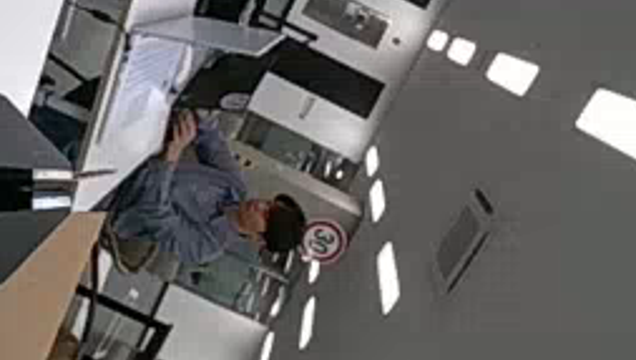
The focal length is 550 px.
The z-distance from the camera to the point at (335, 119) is 9.45 metres.
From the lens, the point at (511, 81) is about 5.14 metres away.
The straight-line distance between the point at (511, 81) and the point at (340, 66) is 4.39 metres.
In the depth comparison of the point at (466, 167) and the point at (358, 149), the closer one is the point at (466, 167).
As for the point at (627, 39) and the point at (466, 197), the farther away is the point at (466, 197).
